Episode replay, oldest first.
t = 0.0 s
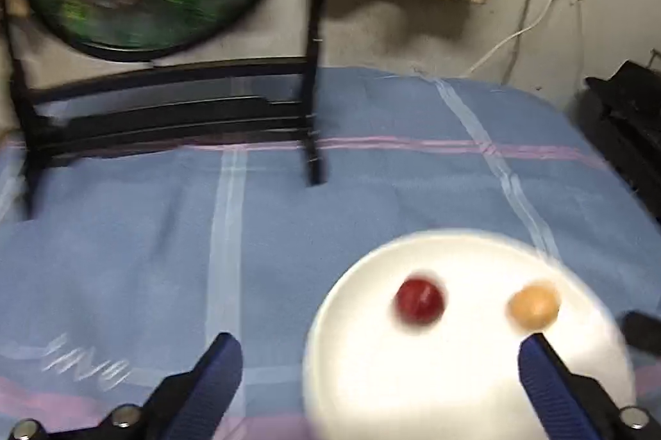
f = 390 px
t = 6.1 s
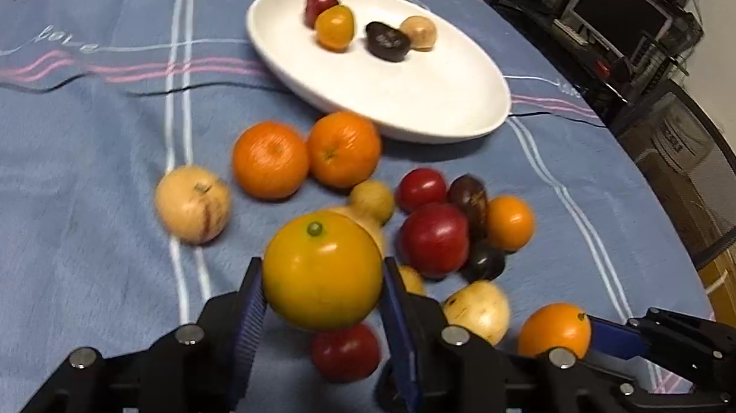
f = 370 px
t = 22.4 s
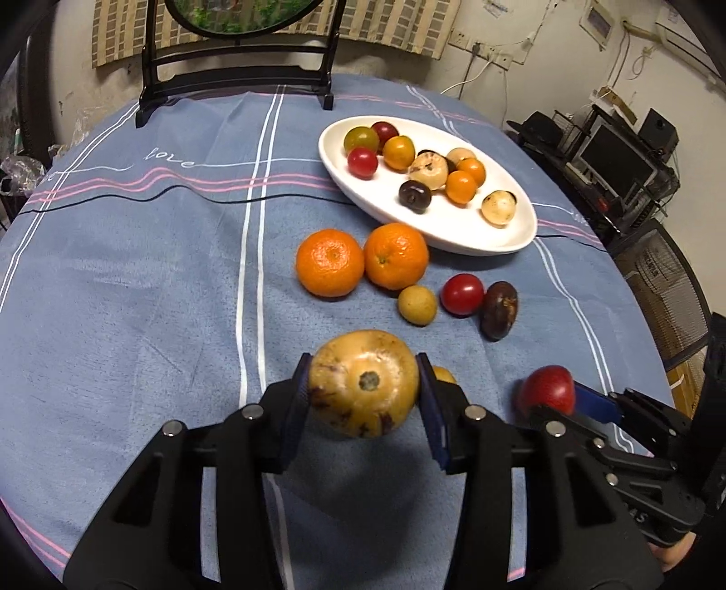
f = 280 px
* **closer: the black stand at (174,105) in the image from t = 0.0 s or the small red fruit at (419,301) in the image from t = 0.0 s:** the small red fruit
